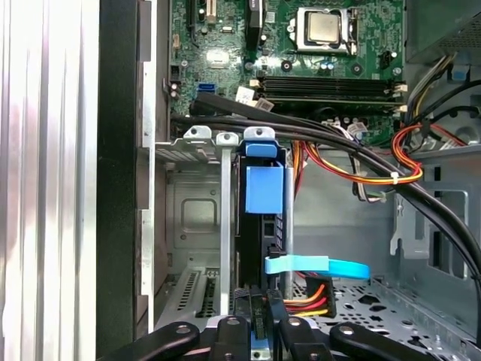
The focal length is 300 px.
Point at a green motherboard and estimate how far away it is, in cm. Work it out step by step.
Location: (209, 54)
Edge pixels: (170, 57), (403, 57)
Apparent size = 403 − 170 = 233 px
True size ≈ 24.5 cm
Depth = focal length × true size ÷ apparent size = 300 × 24.5 ÷ 233 = 31.5 cm
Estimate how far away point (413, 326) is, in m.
0.226
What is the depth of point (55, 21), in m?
0.315
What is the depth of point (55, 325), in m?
0.316
